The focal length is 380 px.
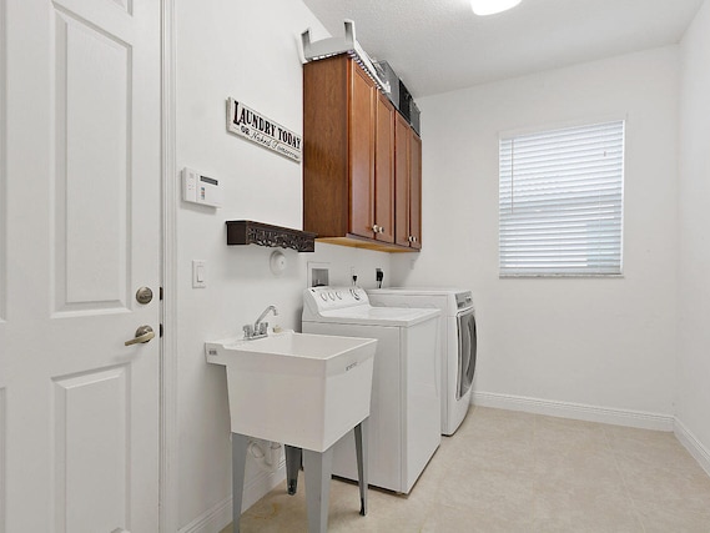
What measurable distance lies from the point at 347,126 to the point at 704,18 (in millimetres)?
2224

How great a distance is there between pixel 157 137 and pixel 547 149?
2851 millimetres

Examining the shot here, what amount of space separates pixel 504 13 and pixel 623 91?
47.0 inches

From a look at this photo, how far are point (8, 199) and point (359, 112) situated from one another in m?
1.76

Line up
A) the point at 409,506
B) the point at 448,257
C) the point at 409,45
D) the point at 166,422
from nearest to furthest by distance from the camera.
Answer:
1. the point at 166,422
2. the point at 409,506
3. the point at 409,45
4. the point at 448,257

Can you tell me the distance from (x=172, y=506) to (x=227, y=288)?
86 cm

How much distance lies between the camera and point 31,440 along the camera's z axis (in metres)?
1.09

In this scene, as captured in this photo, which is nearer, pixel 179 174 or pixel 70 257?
pixel 70 257

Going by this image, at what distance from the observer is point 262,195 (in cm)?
197

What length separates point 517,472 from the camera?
2155mm

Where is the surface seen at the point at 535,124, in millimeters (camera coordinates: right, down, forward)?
(1478, -1161, 3094)

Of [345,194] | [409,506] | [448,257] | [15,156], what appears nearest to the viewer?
[15,156]

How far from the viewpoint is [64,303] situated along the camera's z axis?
117cm

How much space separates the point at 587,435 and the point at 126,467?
278cm

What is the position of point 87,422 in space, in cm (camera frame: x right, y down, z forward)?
(-83, 48, 121)

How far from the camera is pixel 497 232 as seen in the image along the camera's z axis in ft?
10.6

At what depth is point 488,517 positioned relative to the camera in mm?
1766

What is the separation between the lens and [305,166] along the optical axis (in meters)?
2.30

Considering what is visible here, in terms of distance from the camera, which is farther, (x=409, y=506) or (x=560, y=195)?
(x=560, y=195)

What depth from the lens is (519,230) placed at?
10.4 ft

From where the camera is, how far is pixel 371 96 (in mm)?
2478

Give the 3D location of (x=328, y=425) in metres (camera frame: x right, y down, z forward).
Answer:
(-0.10, 0.60, 1.46)

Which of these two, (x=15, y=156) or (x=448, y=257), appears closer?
(x=15, y=156)
